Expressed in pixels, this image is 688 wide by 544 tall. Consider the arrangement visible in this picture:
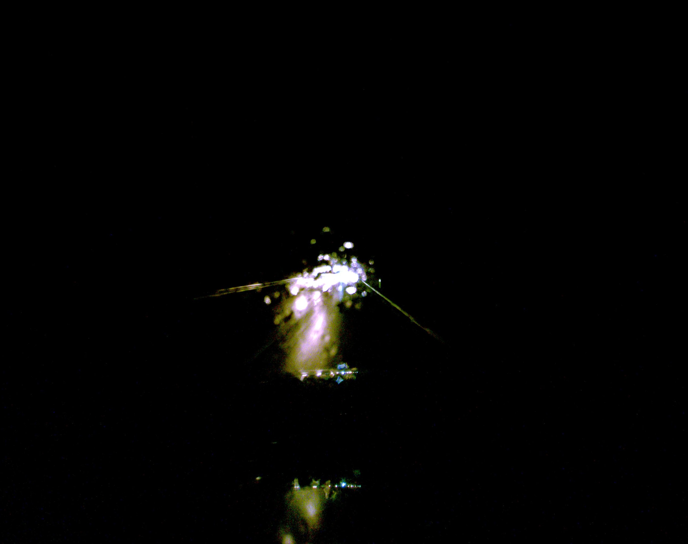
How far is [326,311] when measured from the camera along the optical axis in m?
9.79

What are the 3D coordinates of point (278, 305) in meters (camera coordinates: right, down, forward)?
(-3.07, 1.53, 11.33)

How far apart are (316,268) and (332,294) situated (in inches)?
237

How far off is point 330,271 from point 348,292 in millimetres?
31238

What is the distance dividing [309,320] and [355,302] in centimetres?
474

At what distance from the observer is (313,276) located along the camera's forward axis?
2233cm

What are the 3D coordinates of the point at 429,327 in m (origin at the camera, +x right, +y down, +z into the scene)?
(2.08, 1.45, 6.60)

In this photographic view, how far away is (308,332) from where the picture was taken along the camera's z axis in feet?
21.3

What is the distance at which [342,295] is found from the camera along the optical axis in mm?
15897

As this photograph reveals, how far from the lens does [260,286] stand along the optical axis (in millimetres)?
17510

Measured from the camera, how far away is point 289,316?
8612mm

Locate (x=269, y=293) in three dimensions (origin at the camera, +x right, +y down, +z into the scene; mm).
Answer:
(-6104, 1755, 19756)

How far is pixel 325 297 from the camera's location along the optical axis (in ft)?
47.9

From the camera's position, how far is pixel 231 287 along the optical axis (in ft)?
42.5

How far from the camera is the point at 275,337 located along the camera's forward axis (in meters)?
5.93

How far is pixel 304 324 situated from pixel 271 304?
5.13 m

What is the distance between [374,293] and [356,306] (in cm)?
724
